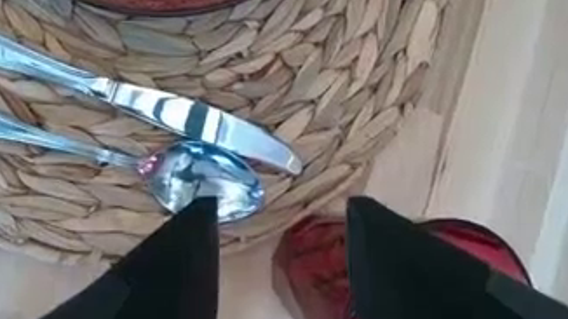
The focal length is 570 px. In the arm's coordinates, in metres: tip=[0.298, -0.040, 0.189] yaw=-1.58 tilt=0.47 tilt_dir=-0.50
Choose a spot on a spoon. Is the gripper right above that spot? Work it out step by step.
Spoon: pixel (192, 169)
Going straight down, the gripper lands at: (173, 188)
Gap right in the picture: about 0.008 m
Gap up in the picture: about 0.009 m
Picture right, in the arm's axes = (cos(yaw), sin(yaw)) = (cos(-1.58), sin(-1.58)) = (-0.009, -1.000)
Picture up, in the arm's axes = (-sin(yaw), cos(yaw)) = (1.000, -0.009)
Move = gap right * picture right + gap up * picture up = 0.008 * (-0.009, -1.000) + 0.009 * (1.000, -0.009) = (0.009, -0.008) m
New position = tip + move = (0.298, -0.040) + (0.009, -0.008) = (0.307, -0.048) m
Length of the move = sqrt(0.009^2 + (-0.008)^2) = 0.012 m
Lined up (within 0.02 m)? 0.012 < 0.02, so yes
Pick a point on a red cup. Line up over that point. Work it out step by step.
Red cup: pixel (309, 260)
Going straight down, the gripper lands at: (173, 188)
Gap right in the picture: about 0.060 m
Gap up in the picture: about -0.032 m
Picture right, in the arm's axes = (cos(yaw), sin(yaw)) = (cos(-1.58), sin(-1.58)) = (-0.009, -1.000)
Picture up, in the arm's axes = (-sin(yaw), cos(yaw)) = (1.000, -0.009)
Move = gap right * picture right + gap up * picture up = 0.060 * (-0.009, -1.000) + (-0.032) * (1.000, -0.009) = (-0.033, -0.060) m
New position = tip + move = (0.298, -0.040) + (-0.033, -0.060) = (0.265, -0.100) m
Length of the move = sqrt((-0.033)^2 + (-0.060)^2) = 0.068 m
Lined up before the move (within 0.02 m)? 0.068 >= 0.02, so no
